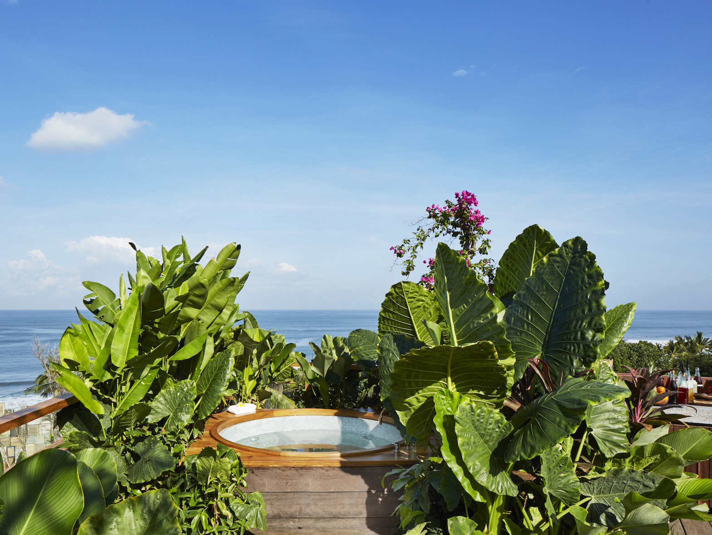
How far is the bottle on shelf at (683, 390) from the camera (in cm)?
353.5
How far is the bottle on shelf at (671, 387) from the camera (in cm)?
394.5
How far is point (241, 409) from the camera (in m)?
3.902
